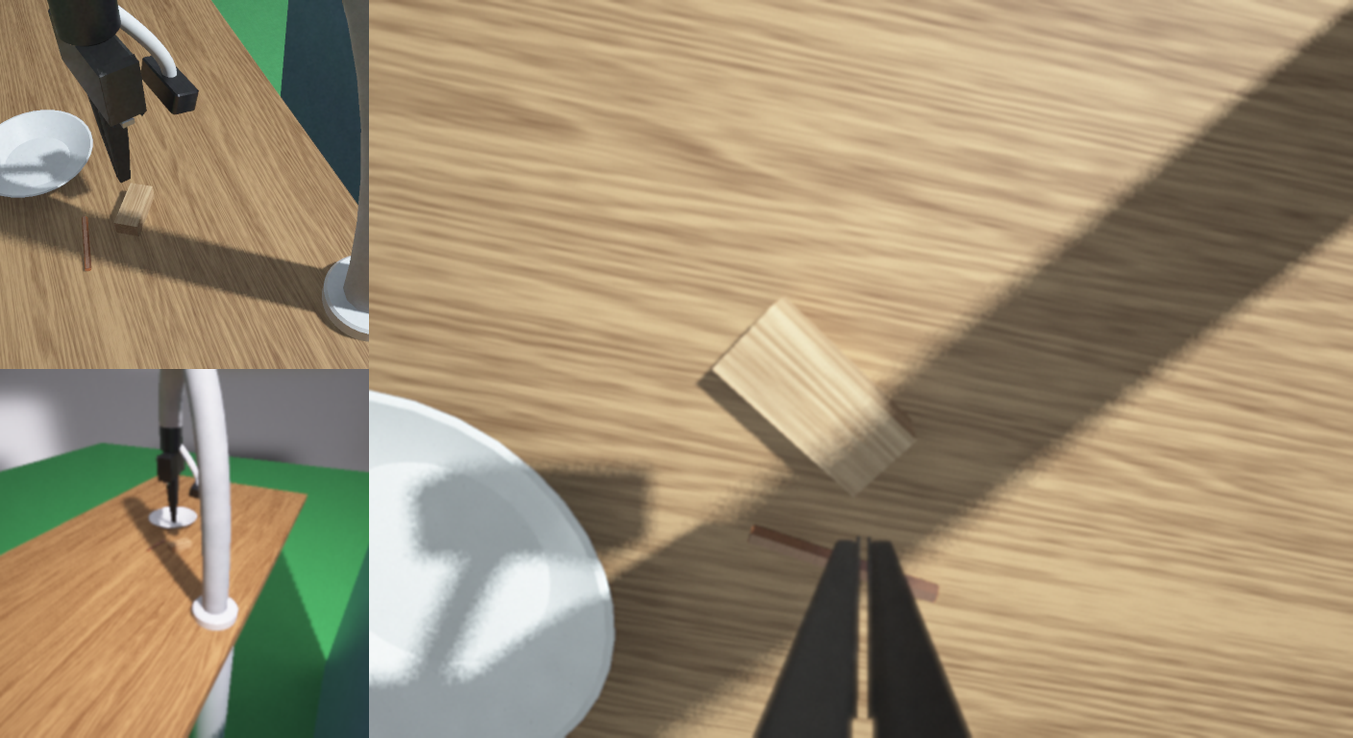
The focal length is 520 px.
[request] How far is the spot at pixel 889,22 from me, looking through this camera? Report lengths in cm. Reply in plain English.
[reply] Around 15.0 cm.
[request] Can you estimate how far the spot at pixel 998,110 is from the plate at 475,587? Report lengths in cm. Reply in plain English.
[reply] Roughly 25.2 cm.
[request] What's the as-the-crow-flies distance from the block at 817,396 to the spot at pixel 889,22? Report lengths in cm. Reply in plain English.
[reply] About 11.2 cm.
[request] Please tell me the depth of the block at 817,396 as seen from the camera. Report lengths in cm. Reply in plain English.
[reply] Roughly 15.9 cm.
